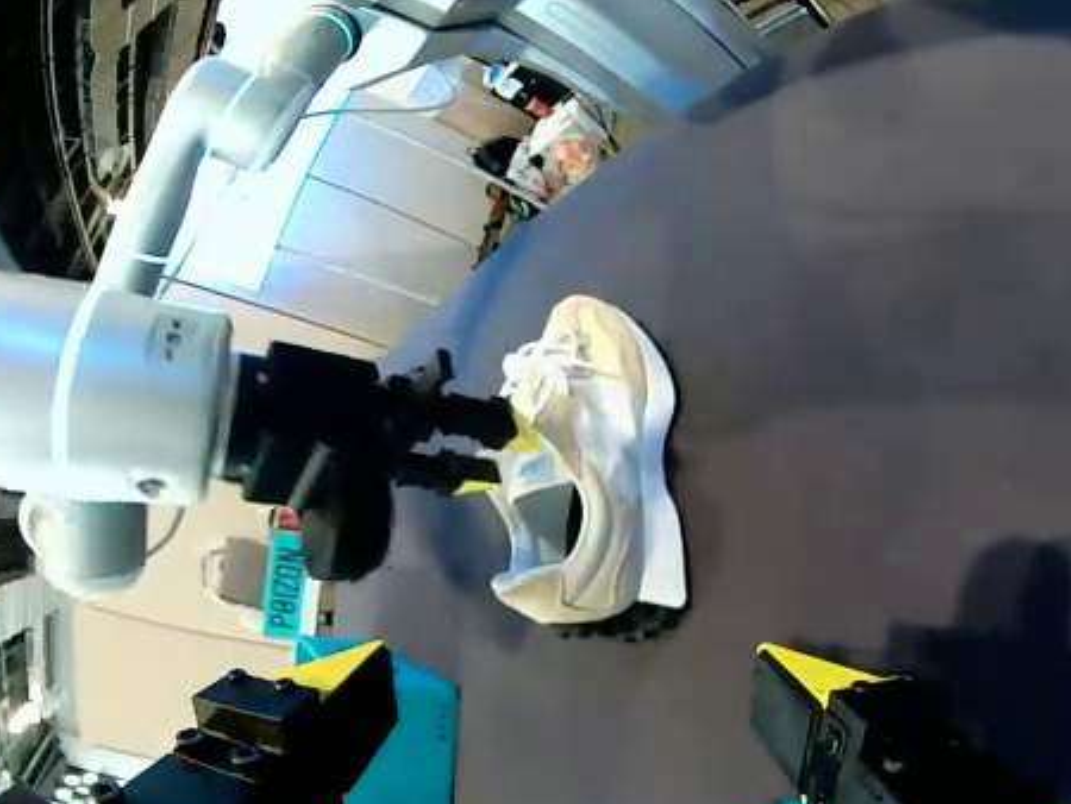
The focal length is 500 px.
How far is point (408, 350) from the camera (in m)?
1.00
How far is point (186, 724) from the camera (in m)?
1.75
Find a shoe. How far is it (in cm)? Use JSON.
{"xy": [570, 438], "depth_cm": 31.7}
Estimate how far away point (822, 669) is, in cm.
7.9
